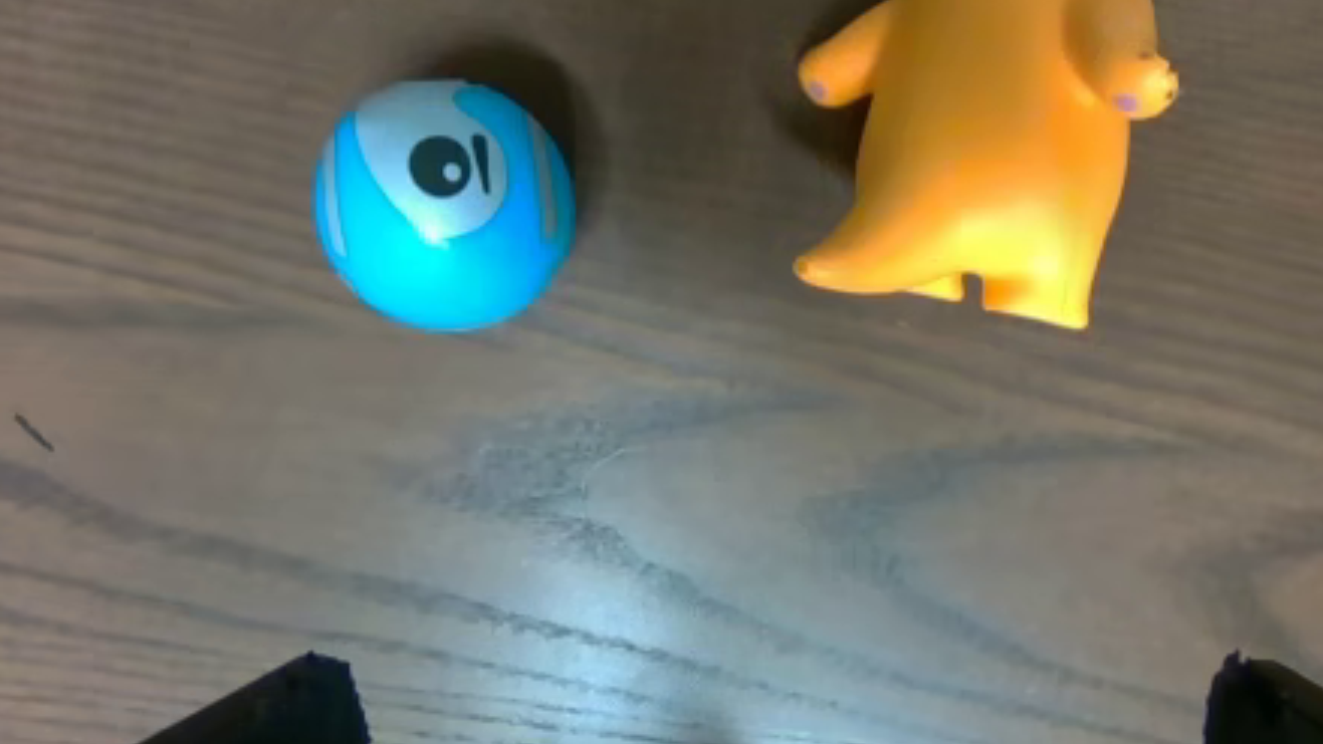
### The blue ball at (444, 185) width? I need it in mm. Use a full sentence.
The span of the blue ball at (444, 185) from edge to edge is 56 mm.

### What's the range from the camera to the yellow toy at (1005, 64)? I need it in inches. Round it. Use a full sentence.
From where the picture was taken, the yellow toy at (1005, 64) is about 8 in away.

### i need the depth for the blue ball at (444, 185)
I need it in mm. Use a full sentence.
The range from the camera to the blue ball at (444, 185) is 207 mm.

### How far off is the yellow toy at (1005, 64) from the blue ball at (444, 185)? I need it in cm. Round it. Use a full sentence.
The Euclidean distance from the blue ball at (444, 185) to the yellow toy at (1005, 64) measures 12 cm.

